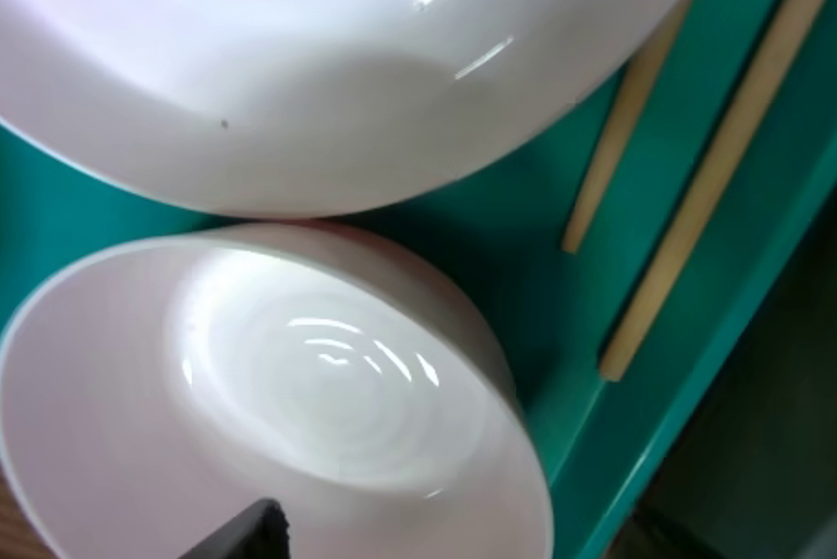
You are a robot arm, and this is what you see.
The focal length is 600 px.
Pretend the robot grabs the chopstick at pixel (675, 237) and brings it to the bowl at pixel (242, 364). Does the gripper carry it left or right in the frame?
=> Left.
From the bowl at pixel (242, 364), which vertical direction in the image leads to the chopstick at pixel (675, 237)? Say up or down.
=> Up.
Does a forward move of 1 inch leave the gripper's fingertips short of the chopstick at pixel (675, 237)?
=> Yes.
